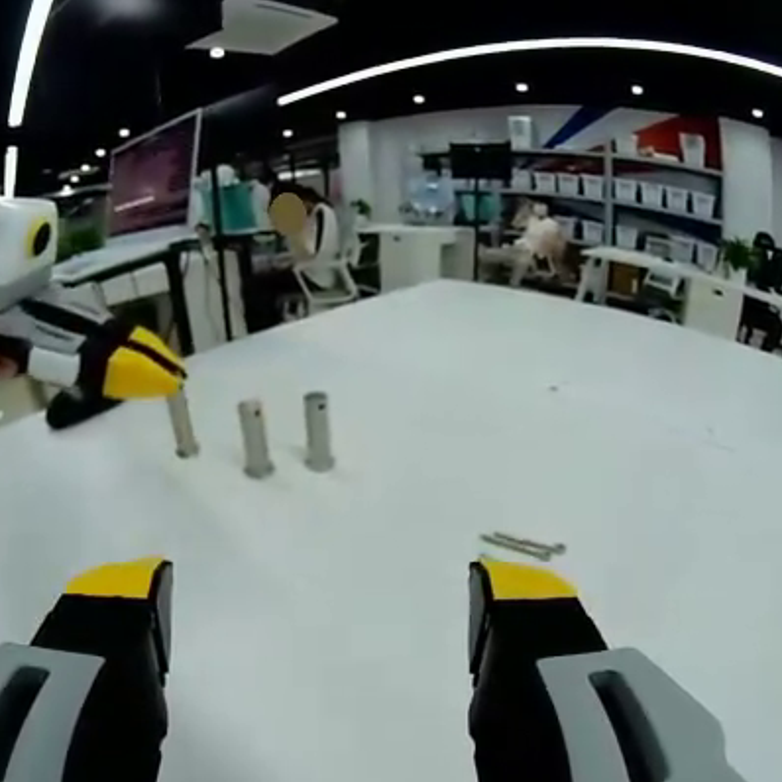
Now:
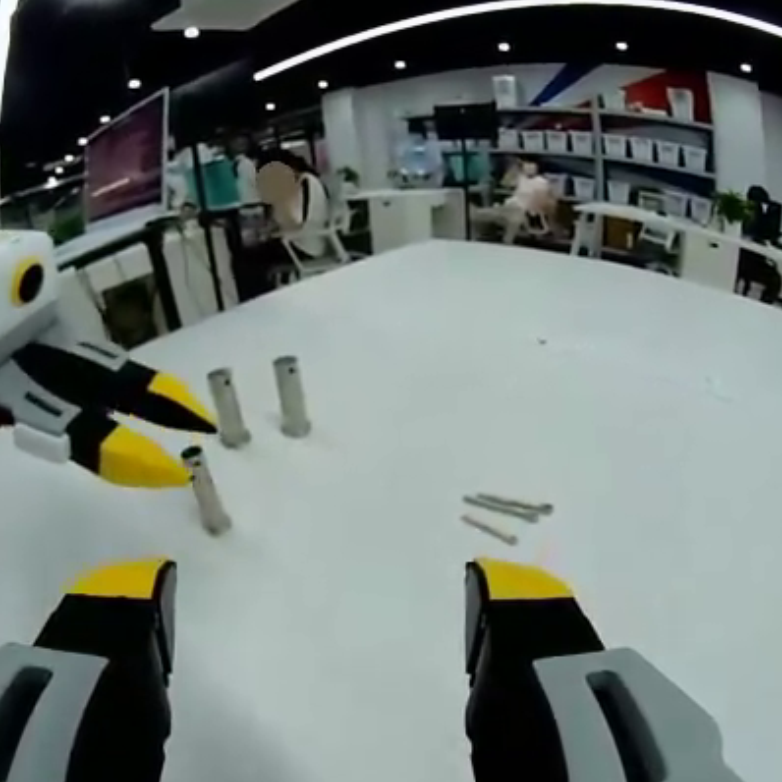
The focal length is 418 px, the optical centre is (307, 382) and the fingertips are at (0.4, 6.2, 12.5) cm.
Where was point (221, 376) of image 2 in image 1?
[250, 406]
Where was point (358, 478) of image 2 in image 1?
[378, 513]
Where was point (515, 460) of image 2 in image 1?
[528, 501]
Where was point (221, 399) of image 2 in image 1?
[248, 430]
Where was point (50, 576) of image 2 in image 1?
[52, 583]
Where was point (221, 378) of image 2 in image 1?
[250, 408]
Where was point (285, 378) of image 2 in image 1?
[314, 413]
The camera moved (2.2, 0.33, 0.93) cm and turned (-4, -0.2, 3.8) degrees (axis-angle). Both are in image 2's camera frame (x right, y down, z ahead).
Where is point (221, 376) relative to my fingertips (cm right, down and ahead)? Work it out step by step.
Match in image 1: (250, 406)
Lens distortion: small
Corrected for the turn = (250, 406) rotated by (4, 0.2, -3.8) degrees = (252, 380)
Parallax in x = 252 − 221 = 31 px
Pixels from centre = 252 − 307 = -55 px
Depth = (focal length × move right − pixels from centre × move ahead) / parallax = (418 × 2.2 − (-55) × 0.93) / 31 = (919.6 − (-51.15)) / 31 = 970.75 / 31 = 31.3 cm
Right of the camera ≈ -6.6 cm
Down from the camera ≈ -0.4 cm
Offset = (right, down, depth) − fingertips = (-6.6, -0.4, 31.3) − (0.4, 6.2, 12.5) = (-7.0, -6.6, 18.8) cm
Between the fingers? no
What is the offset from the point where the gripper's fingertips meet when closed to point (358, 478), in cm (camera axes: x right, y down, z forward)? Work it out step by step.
Match in image 1: (378, 513)
Lens distortion: too large to triangulate
Depth by eye ≈ 28.8 cm
Right of the camera ≈ 3.6 cm
Down from the camera ≈ 6.8 cm
Offset = (right, down, depth) − fingertips = (3.6, 6.8, 28.8) − (0.4, 6.2, 12.5) = (3.2, 0.6, 16.3) cm
Between the fingers? no
